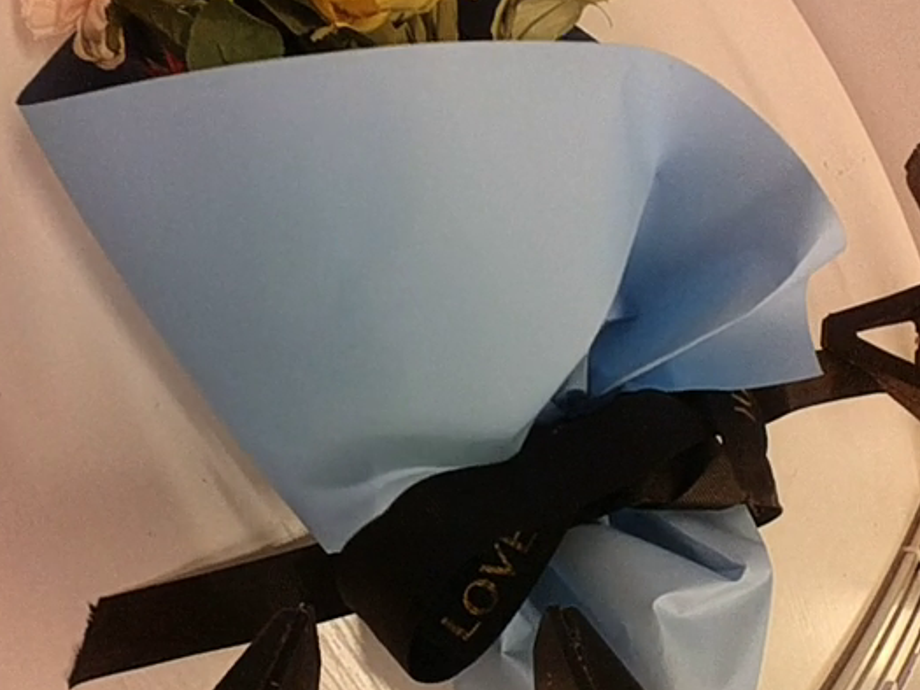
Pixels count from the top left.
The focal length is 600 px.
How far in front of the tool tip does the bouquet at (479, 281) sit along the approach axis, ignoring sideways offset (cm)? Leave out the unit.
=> 4.7
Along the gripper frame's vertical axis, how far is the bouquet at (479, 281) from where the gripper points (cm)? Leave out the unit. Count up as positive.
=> 4.6
